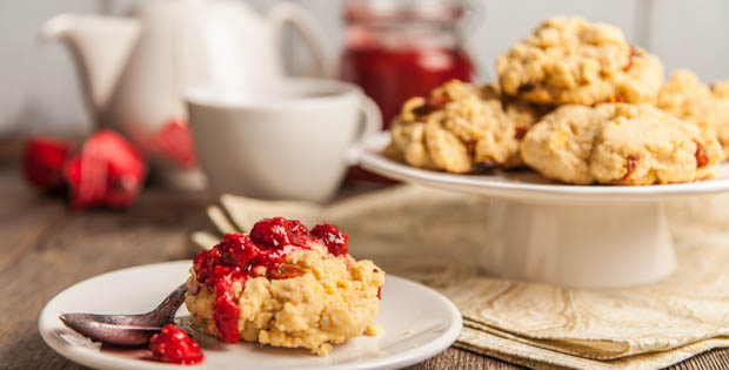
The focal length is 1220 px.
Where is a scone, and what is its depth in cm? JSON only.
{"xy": [283, 288], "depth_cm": 47.6}
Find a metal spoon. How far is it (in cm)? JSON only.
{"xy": [126, 322], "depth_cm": 47.7}
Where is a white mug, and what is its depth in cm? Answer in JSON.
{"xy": [281, 135], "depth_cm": 68.6}
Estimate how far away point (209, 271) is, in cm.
48.1
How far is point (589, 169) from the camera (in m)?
0.535
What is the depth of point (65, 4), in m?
0.887
